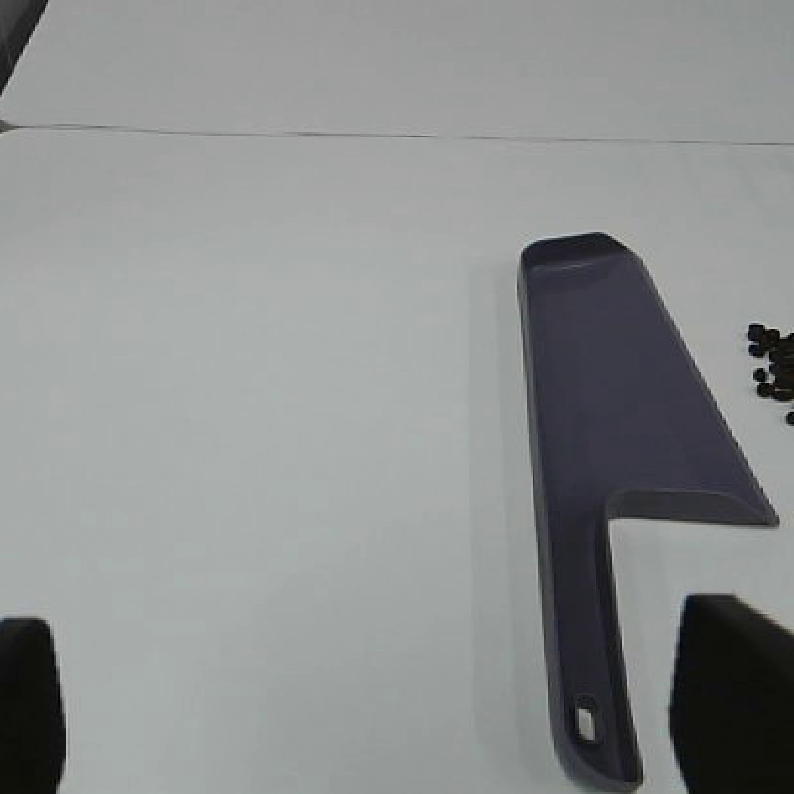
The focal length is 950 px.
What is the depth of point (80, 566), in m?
0.406
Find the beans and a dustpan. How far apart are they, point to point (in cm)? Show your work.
Beans: pixel (791, 370), depth ≈ 49.0 cm
Dustpan: pixel (626, 407), depth ≈ 46.8 cm
Gap across the image ≈ 9.1 cm
Depth gap = 49.0 - 46.8 = 2.2 cm
Distance = sqrt(gap across the image^2 + depth gap^2) = sqrt(9.1^2 + 2.2^2) = 9.4 cm
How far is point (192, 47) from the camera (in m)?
0.695
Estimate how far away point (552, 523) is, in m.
0.421
